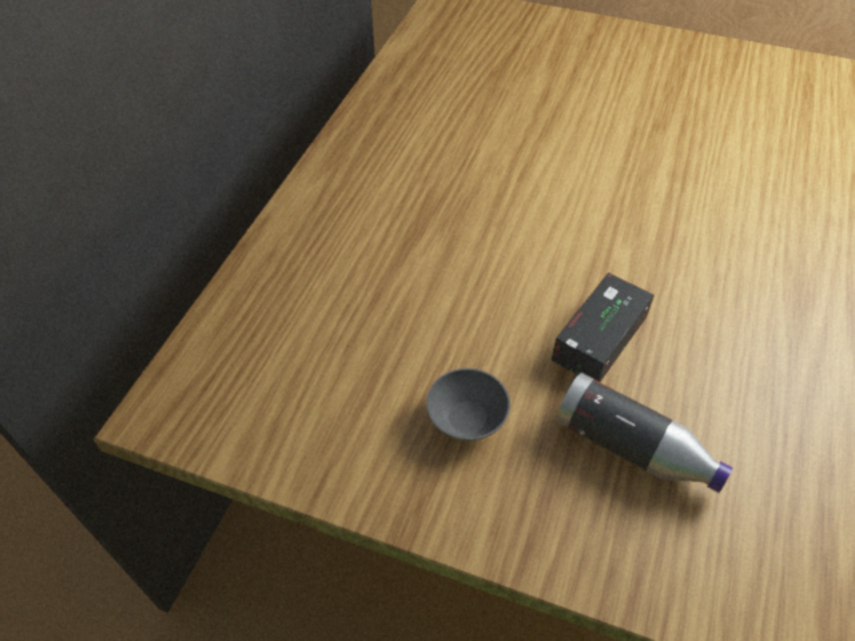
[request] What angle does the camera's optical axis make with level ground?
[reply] 51°.
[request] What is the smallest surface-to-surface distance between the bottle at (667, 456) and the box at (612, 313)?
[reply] 0.8 inches.
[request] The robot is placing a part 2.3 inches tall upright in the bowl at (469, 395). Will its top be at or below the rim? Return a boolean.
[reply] False
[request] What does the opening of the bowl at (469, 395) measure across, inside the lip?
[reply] 3.4 inches.
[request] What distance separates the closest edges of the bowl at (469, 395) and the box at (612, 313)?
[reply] 3.2 inches.
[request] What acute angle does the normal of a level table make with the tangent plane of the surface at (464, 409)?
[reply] 89°.
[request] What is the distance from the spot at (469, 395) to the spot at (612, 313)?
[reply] 7.6 inches.
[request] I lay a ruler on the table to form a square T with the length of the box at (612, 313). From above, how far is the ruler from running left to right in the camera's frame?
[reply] 37°.
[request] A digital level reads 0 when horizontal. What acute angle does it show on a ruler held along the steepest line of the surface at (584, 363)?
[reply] 90°.
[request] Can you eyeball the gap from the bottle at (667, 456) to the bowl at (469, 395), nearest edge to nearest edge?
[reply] 2.0 inches.
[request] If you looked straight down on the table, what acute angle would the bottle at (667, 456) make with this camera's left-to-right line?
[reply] 34°.
